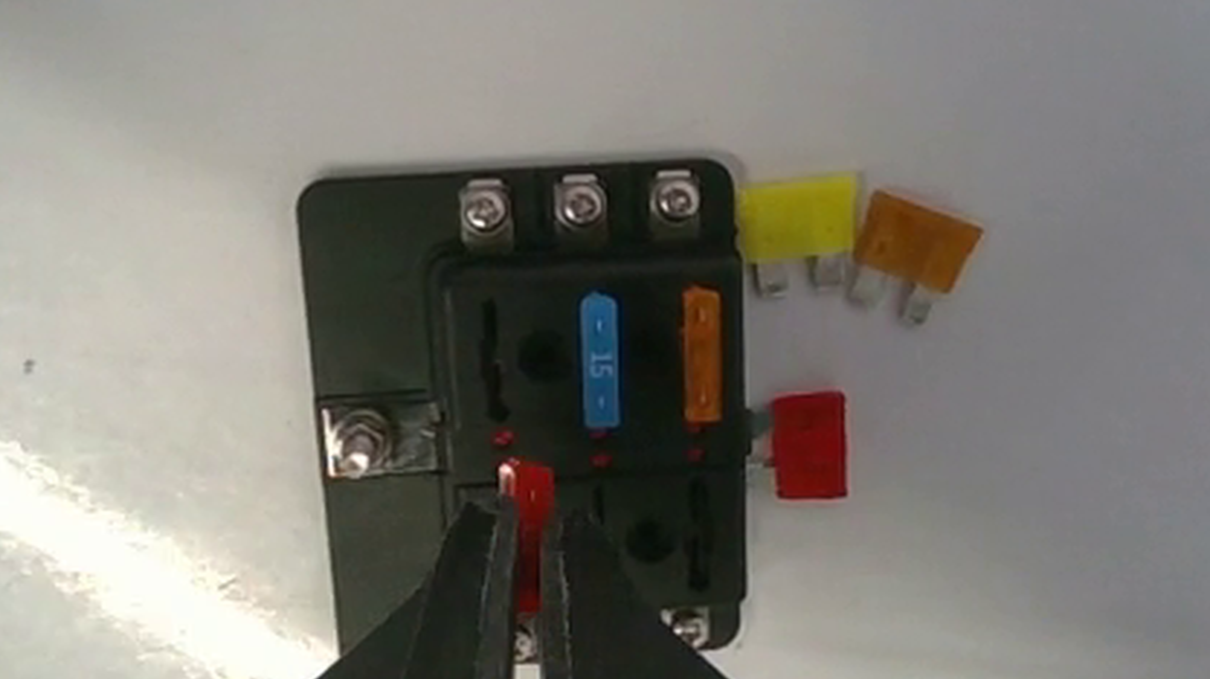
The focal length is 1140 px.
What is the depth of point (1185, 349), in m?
0.20
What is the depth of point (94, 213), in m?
0.18
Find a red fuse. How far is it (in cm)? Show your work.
Location: (805, 422)
Opposite edges: (808, 393), (808, 497)
Size in pixels = 497 - 393 = 104 px
True size ~ 1.8 cm
Distance = focal length * true size / size in pixels = 1140 * 1.8 / 104 = 19.7 cm
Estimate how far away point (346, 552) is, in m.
0.19
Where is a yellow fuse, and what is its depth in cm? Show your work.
Location: (796, 219)
Opposite edges: (740, 241), (855, 228)
Size in pixels = sqrt((855 - 740)**2 + (241 - 228)**2) = 116 px
True size ~ 1.9 cm
Distance = focal length * true size / size in pixels = 1140 * 1.9 / 116 = 18.7 cm
